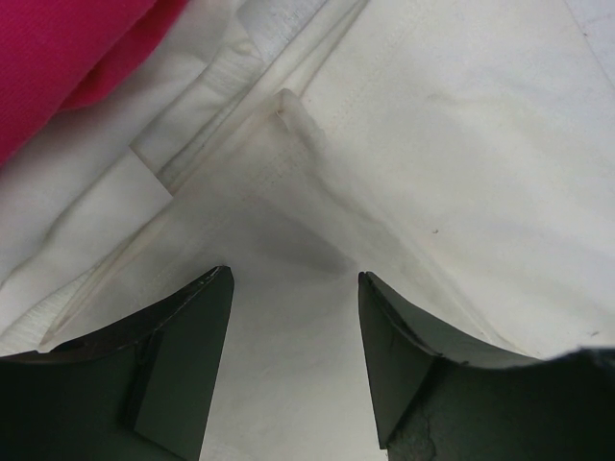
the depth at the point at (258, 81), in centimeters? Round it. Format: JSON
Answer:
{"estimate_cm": 14}
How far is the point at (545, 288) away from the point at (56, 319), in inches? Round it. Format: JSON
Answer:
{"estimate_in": 9}
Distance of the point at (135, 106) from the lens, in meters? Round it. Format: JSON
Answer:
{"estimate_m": 0.11}
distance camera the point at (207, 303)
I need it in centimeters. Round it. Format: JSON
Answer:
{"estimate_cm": 12}
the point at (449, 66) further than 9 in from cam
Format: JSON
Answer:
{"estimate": false}
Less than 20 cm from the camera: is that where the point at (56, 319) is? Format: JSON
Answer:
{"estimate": true}
